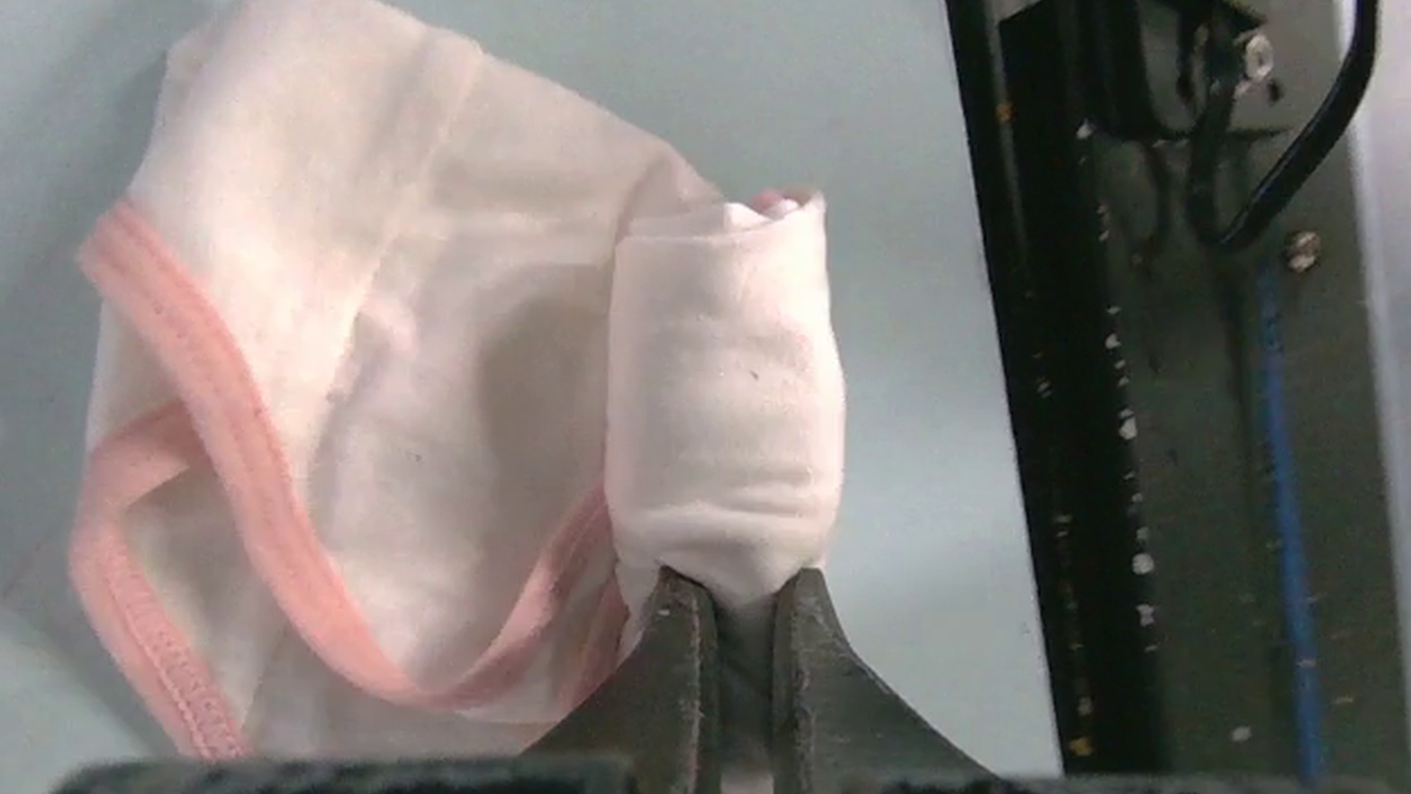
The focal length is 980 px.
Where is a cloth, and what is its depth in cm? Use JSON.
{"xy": [469, 399], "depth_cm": 13.5}
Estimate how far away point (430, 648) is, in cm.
13.3
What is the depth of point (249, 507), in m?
0.12
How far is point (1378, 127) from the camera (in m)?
0.29
